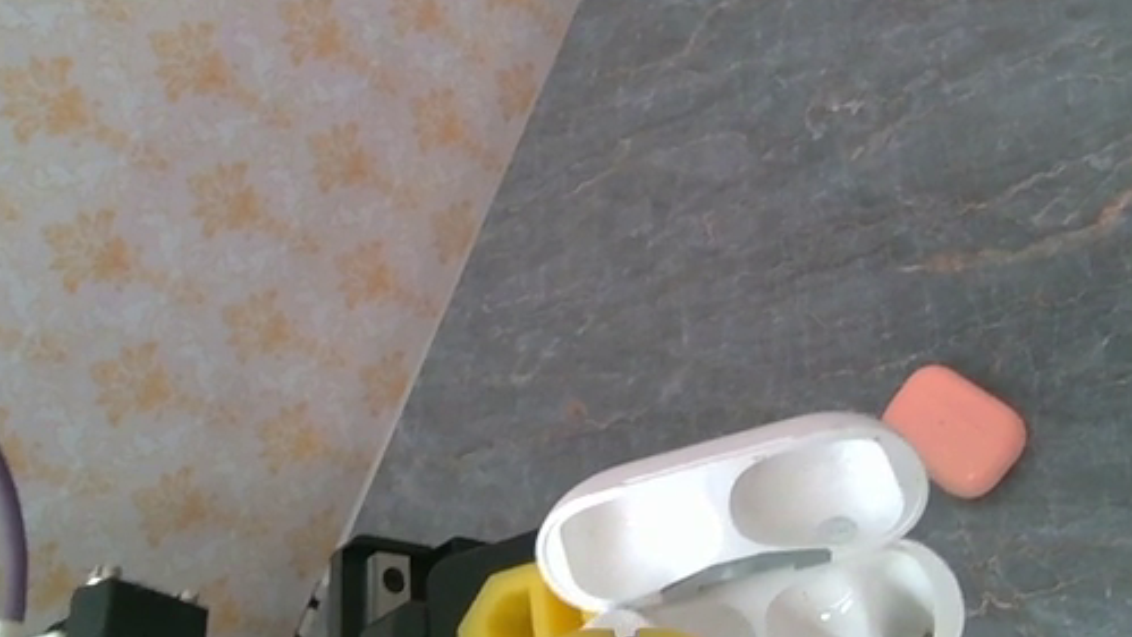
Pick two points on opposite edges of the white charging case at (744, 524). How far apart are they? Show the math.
True size: about 5.8 cm
Endpoints: (594, 478), (960, 592)
Size in pixels = sqrt((960 - 594)^2 + (592 - 478)^2) = 383 px
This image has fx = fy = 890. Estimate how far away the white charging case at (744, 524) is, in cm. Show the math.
Distance = focal length * true size / size in pixels = 890 * 5.8 / 383 = 13.5 cm
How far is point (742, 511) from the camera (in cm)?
13.4
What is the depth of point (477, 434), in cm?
60.4
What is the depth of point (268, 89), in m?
0.641
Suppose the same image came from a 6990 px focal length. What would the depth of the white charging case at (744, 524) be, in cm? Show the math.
Distance = focal length * true size / size in pixels = 6990 * 5.8 / 383 = 105.9 cm
